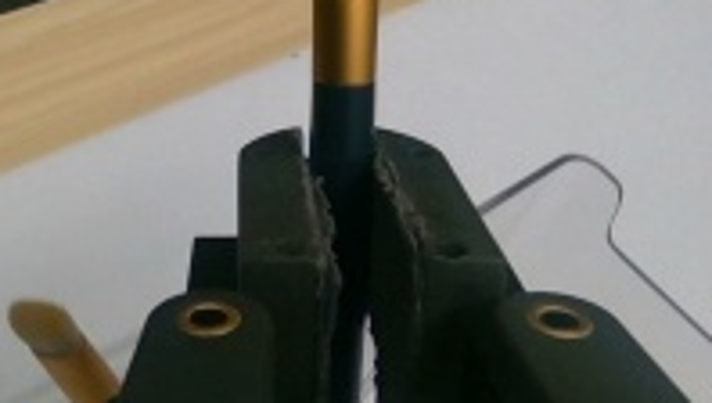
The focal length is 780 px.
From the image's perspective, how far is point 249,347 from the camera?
0.225 ft

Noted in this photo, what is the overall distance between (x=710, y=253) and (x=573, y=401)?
291 millimetres

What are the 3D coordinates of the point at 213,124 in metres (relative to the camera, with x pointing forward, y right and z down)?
(0.298, -0.056, -0.030)

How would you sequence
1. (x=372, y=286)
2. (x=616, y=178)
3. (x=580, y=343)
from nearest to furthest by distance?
(x=580, y=343) → (x=372, y=286) → (x=616, y=178)

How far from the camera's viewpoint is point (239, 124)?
0.302 m

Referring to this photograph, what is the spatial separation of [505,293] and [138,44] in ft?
0.970

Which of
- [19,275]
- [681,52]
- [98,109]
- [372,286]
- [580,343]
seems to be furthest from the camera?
[681,52]

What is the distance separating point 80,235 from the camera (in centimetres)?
25.3

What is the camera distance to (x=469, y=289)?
0.079 metres

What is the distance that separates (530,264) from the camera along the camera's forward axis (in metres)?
0.298

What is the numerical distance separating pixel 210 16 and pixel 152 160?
0.369ft

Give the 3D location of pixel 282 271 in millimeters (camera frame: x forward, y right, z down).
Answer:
(79, -8, 7)

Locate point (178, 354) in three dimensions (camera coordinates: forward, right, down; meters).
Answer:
(0.067, -0.015, 0.013)

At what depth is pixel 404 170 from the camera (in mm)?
96

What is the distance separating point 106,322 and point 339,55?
0.173 m

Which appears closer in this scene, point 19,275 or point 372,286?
point 372,286

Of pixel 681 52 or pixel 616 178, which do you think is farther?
pixel 681 52

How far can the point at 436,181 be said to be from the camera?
0.309 feet

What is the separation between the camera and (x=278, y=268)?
0.258 feet

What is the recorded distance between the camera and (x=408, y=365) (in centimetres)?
8.1

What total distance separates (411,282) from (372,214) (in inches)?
0.75

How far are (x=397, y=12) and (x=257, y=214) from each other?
11.78 inches

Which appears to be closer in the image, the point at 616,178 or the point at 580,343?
the point at 580,343
